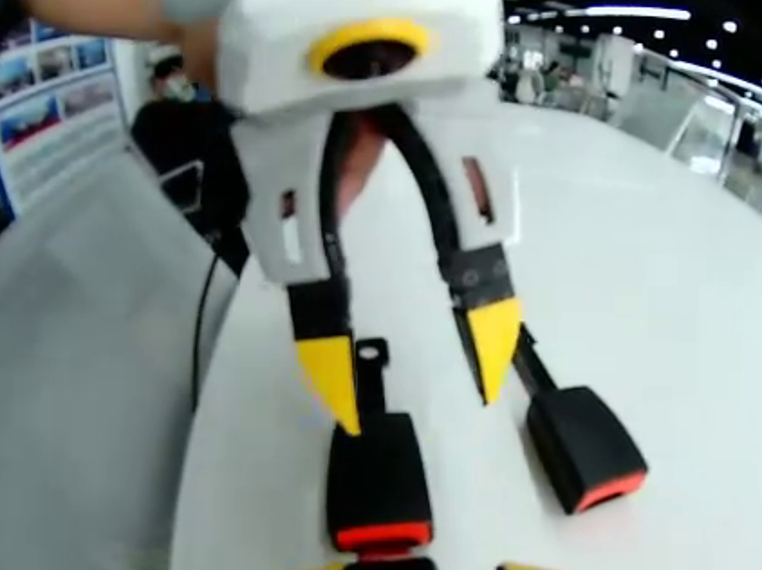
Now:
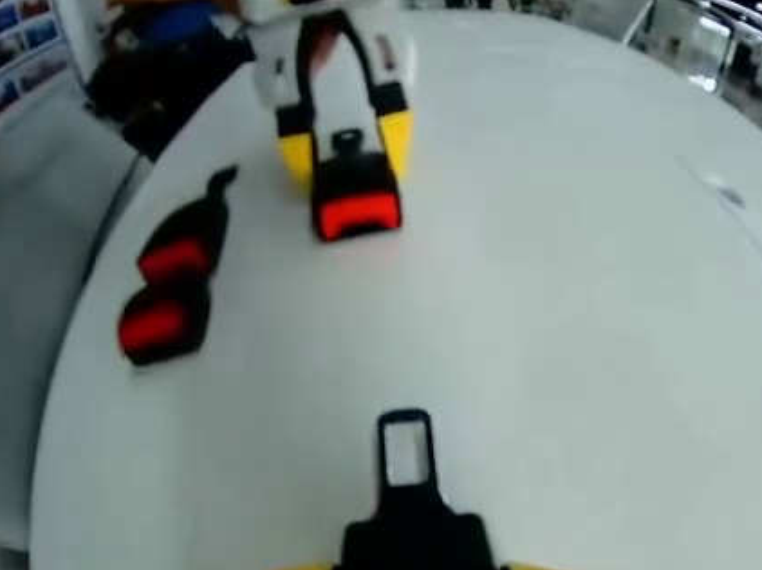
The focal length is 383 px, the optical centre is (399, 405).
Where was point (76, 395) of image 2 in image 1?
out of view
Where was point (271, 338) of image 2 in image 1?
out of view
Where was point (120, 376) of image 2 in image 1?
out of view
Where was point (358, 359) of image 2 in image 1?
out of view
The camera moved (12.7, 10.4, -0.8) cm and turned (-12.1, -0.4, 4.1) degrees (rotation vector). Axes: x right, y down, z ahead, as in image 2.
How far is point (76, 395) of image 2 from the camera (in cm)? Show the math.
Match in image 1: out of view, so can't triangulate
Depth by eye ≈ 18.0 cm
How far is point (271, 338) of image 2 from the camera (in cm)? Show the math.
Match in image 1: out of view, so can't triangulate
Depth by eye ≈ 18.0 cm
